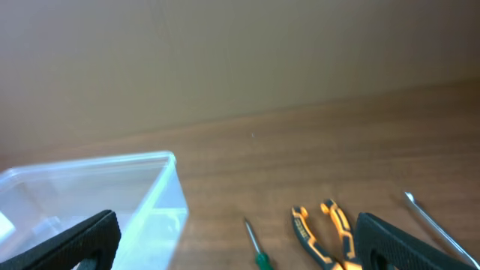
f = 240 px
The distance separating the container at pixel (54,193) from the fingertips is 43 centimetres.
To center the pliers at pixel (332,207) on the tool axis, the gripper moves 11 centimetres right and 13 centimetres down.
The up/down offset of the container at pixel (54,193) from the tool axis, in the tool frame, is 18 centimetres down.
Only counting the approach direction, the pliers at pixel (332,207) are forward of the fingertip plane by 16 centimetres.
